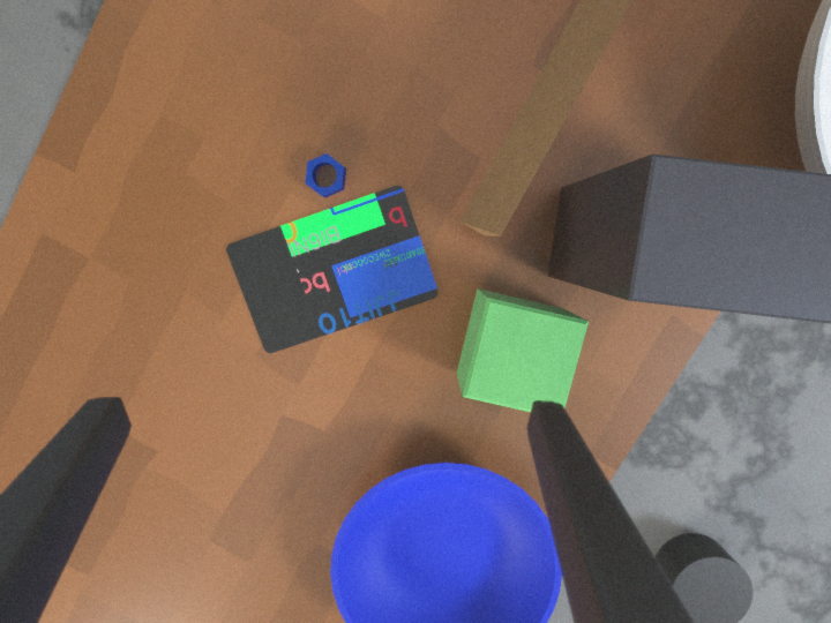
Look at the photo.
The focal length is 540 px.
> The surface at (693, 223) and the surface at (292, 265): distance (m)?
0.166 meters
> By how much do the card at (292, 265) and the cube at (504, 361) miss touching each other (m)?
0.017 meters
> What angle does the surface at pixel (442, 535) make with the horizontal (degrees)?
0 deg
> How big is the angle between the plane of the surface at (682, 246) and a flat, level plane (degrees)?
0 deg
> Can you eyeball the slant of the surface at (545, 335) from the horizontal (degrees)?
0 deg
